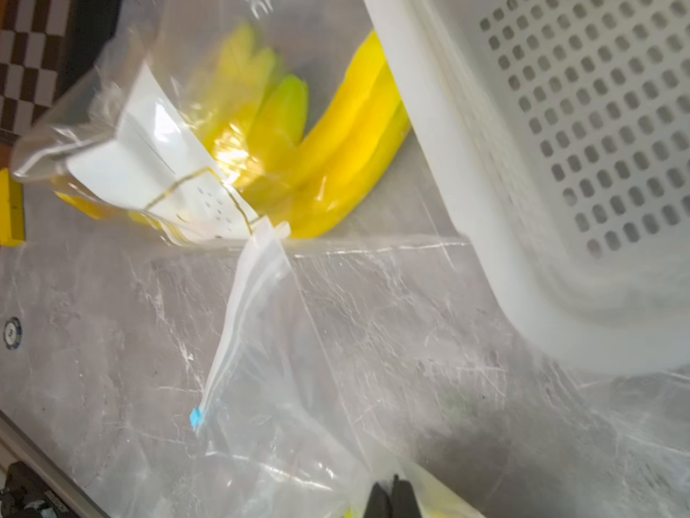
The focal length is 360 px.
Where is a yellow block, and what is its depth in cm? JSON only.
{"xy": [11, 227], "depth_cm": 46.6}
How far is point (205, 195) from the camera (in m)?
0.193
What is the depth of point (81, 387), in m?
0.418
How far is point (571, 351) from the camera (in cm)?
13.1
